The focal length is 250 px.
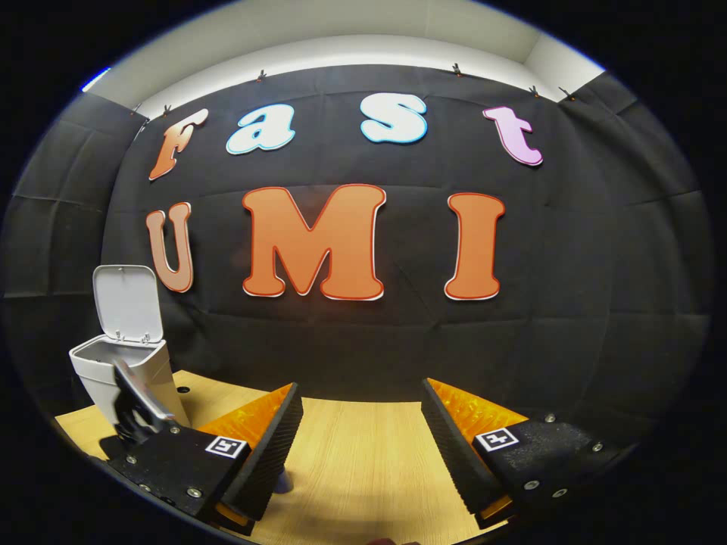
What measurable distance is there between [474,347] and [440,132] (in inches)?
26.71

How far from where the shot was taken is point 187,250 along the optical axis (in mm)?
581

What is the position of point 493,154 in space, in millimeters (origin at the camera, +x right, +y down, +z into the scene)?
(372, -380, 534)

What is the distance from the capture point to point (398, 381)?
61.3cm

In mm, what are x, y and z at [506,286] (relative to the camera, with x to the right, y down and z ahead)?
(379, 39, 557)

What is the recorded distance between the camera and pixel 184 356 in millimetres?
642

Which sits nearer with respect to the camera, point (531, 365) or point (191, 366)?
point (531, 365)

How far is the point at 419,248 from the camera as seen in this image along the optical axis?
0.56 m

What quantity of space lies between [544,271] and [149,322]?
3.357 ft

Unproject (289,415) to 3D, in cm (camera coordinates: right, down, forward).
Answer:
(-4.1, 9.2, 11.0)

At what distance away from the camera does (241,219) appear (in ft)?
1.91

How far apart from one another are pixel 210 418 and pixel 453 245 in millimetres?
822

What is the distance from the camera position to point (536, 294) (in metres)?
0.55

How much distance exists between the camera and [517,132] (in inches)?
20.46

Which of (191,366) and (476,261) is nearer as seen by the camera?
(476,261)

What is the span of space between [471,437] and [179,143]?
1098mm

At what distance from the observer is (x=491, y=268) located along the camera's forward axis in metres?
0.56

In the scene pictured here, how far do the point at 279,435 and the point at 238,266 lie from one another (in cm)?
59.9

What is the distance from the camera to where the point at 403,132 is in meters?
0.55

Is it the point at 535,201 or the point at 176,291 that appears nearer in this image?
the point at 535,201

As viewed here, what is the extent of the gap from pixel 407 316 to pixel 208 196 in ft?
2.28
